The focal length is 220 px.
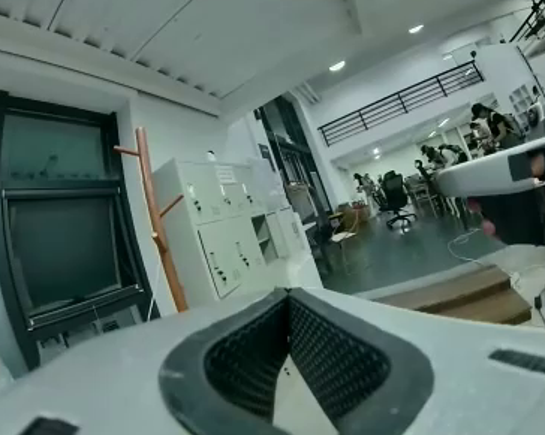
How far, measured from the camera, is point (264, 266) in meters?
1.812

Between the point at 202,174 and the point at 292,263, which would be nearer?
the point at 202,174

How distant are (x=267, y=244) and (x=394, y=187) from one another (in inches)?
124.83

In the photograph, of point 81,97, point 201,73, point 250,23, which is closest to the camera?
point 81,97

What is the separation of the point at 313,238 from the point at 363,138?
94.57 inches

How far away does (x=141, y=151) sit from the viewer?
25.78 inches

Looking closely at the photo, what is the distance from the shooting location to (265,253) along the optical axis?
207.2 centimetres

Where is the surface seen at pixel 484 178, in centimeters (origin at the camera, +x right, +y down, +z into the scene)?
(14.5, -2.1, 11.8)

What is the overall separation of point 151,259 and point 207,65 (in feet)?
6.009

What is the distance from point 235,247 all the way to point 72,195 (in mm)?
1209

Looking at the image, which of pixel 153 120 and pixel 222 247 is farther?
pixel 153 120

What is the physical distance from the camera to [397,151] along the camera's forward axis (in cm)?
413.6

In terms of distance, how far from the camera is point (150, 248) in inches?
61.33

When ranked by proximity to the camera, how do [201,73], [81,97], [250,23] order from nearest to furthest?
[81,97], [250,23], [201,73]

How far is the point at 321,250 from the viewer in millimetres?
3325

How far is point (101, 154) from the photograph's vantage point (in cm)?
166.3

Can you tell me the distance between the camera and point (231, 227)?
160.3cm

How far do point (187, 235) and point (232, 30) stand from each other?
170.4 cm

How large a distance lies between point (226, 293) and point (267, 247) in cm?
76.4

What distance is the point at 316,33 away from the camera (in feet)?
5.802

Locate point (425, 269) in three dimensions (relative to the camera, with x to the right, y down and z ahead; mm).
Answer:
(1564, 590, 2072)

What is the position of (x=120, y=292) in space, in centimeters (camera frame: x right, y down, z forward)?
(-108.8, 57.2, 147.2)

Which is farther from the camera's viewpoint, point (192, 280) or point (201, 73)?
point (201, 73)
